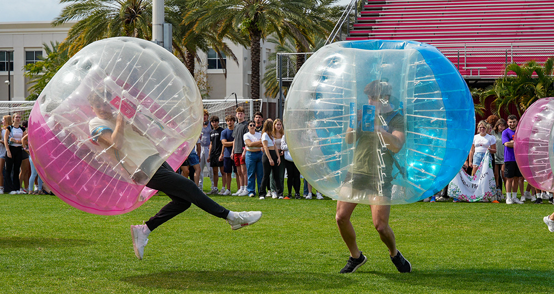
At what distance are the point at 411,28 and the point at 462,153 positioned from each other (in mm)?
22332

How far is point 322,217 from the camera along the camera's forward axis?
9.59 meters

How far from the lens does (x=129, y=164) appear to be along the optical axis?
4590mm

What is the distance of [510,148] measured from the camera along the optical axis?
11.8 m

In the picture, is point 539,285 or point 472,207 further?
point 472,207

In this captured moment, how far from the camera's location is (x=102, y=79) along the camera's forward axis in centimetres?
459

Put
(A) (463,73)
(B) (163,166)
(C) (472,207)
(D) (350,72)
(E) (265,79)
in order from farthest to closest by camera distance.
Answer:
(E) (265,79)
(A) (463,73)
(C) (472,207)
(B) (163,166)
(D) (350,72)

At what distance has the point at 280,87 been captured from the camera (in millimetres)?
19469

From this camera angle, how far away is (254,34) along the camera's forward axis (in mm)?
24828

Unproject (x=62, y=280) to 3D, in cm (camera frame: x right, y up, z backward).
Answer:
(-186, -116, -515)

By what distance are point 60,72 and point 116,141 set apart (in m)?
0.74

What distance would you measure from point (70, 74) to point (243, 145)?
8.68 metres

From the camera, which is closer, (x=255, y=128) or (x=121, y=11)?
(x=255, y=128)

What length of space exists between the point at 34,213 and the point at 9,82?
39457 millimetres

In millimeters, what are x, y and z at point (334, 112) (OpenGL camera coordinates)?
(422, 255, -4383)

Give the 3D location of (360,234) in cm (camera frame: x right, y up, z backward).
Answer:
(110, -116, -784)

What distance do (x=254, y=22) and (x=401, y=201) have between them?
20422 millimetres

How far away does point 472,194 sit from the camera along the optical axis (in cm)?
1238

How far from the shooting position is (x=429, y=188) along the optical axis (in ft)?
15.1

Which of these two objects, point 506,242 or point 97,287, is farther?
point 506,242

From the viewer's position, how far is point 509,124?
38.5ft

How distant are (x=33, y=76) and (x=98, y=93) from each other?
147 feet

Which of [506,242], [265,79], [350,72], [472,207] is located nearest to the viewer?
[350,72]
